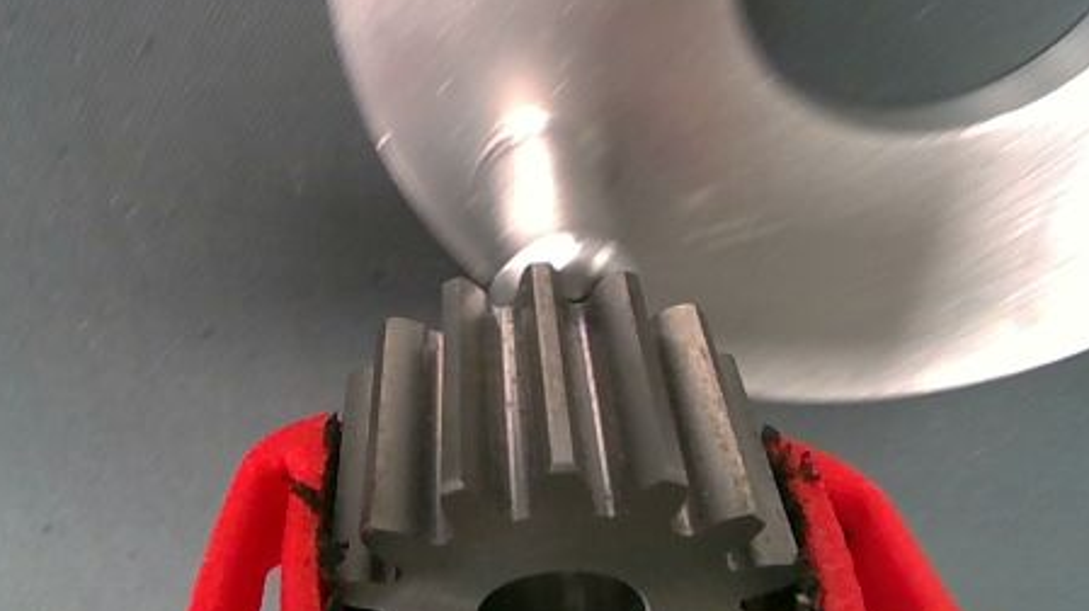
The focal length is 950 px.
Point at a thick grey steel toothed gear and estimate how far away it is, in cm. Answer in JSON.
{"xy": [563, 522], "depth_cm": 7.5}
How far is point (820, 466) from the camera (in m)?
0.084
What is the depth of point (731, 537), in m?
0.076
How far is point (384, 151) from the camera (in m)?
0.120
